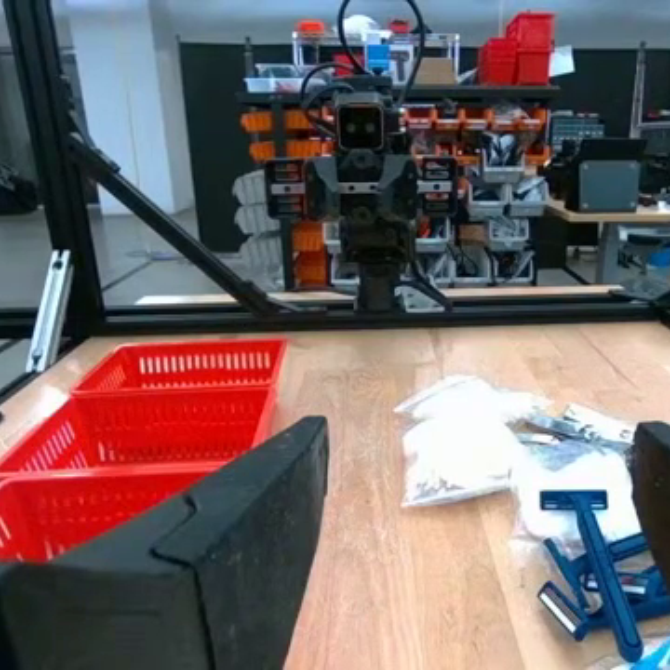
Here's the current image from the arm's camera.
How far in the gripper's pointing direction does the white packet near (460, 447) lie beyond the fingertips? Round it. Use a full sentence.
Only counting the approach direction, the white packet near (460, 447) is forward of the fingertip plane by 28cm.
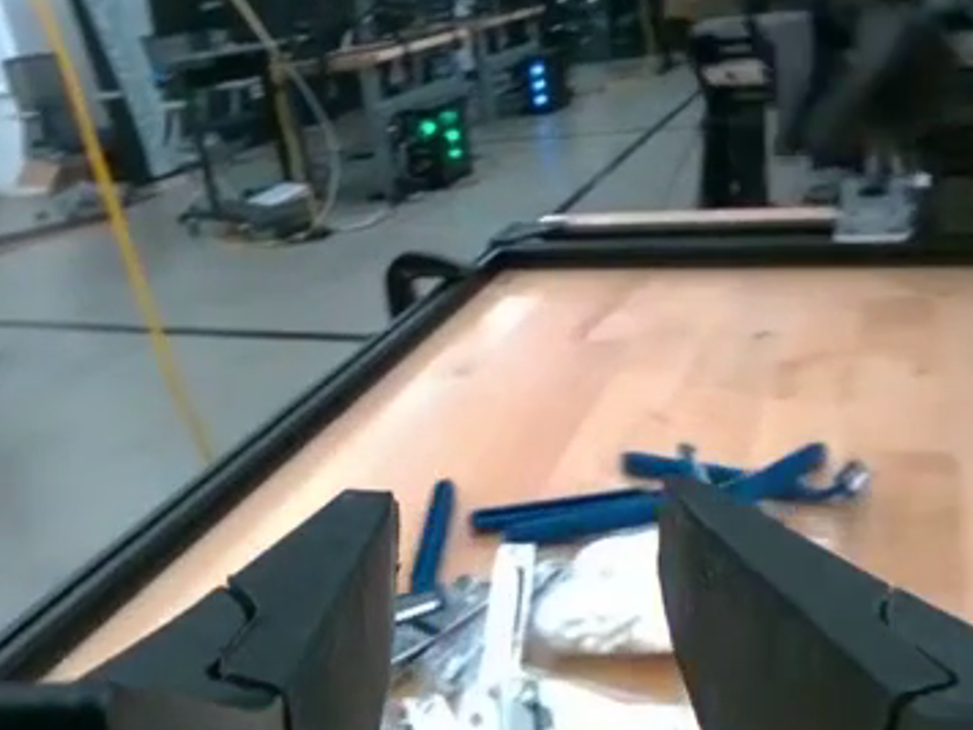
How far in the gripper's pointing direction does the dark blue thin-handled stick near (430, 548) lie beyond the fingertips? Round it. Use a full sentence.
Only counting the approach direction, the dark blue thin-handled stick near (430, 548) is forward of the fingertip plane by 25cm.
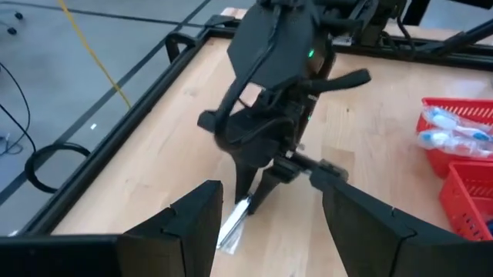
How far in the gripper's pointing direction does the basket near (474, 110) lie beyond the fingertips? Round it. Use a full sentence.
Only counting the approach direction, the basket near (474, 110) is forward of the fingertip plane by 26cm.
